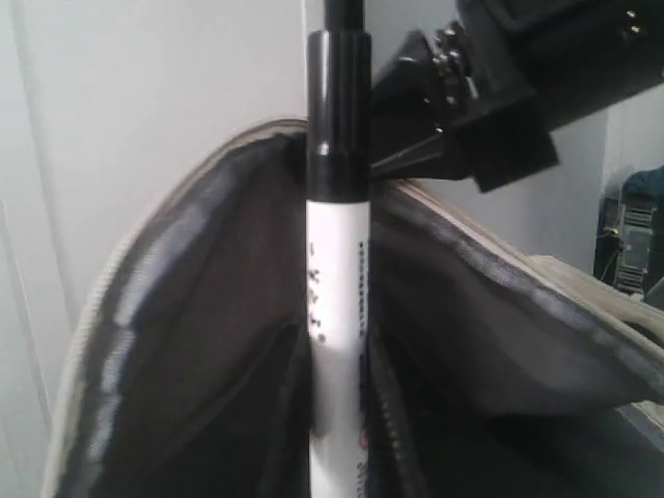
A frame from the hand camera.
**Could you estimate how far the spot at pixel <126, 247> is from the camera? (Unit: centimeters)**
The spot at pixel <126, 247> sits about 12.1 centimeters away.

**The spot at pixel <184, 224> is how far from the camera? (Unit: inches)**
Roughly 5.1 inches.

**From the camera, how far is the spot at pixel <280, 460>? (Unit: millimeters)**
The camera is 66 millimeters from the spot at pixel <280, 460>.

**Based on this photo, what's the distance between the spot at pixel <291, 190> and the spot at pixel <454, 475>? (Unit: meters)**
Approximately 0.146 meters.

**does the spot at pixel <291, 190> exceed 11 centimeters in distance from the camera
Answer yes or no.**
yes

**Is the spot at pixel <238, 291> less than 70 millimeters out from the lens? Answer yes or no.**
no

